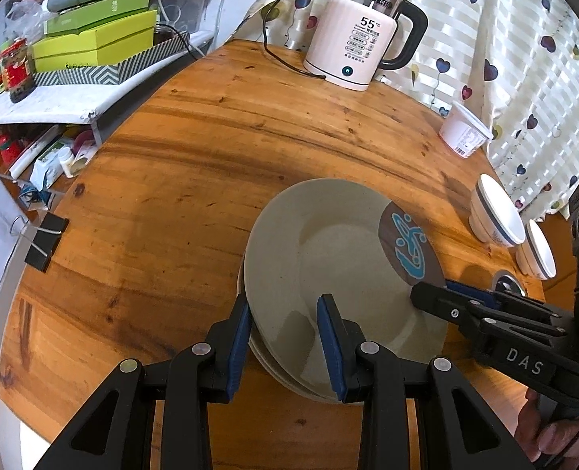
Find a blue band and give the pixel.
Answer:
(496,217)

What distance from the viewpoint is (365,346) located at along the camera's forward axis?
7.7cm

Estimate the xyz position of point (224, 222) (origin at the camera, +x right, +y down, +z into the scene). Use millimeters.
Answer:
(-49, -10, 184)

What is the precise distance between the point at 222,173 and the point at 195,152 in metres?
0.038

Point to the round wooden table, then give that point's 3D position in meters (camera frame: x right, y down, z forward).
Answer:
[204,163], at (-0.078, -0.066, 0.209)

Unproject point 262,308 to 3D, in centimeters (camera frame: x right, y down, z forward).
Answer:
(-1.3, 3.6, 11.4)

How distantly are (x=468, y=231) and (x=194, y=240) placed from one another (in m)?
0.336

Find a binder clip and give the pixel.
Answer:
[44,238]

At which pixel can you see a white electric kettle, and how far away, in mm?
(360,38), 318 mm

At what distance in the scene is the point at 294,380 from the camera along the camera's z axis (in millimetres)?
111

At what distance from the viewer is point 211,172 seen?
205mm

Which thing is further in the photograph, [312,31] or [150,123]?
[312,31]

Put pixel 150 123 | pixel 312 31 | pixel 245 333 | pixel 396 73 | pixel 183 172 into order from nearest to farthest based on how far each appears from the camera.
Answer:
pixel 245 333 → pixel 183 172 → pixel 150 123 → pixel 312 31 → pixel 396 73

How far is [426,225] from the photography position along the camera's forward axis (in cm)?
25.0

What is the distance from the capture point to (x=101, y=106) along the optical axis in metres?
0.231

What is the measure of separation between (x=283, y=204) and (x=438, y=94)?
0.722 meters

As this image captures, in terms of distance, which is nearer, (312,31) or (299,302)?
(299,302)

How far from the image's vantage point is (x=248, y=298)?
113 millimetres

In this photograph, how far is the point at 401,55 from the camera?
0.382 metres

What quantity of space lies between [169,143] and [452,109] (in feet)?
1.688

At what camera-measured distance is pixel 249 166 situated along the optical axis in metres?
0.221

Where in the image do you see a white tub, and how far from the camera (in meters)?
(463, 131), 0.371 meters
